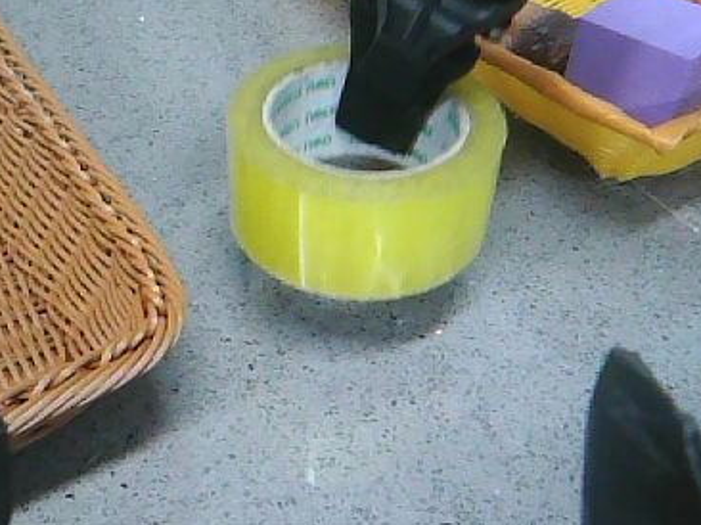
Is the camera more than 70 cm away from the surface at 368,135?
Nope
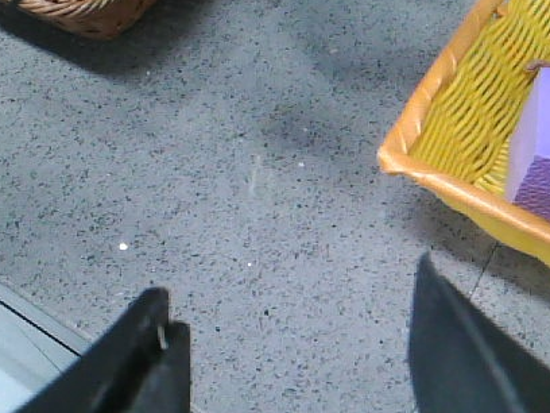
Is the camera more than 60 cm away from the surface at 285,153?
Nope
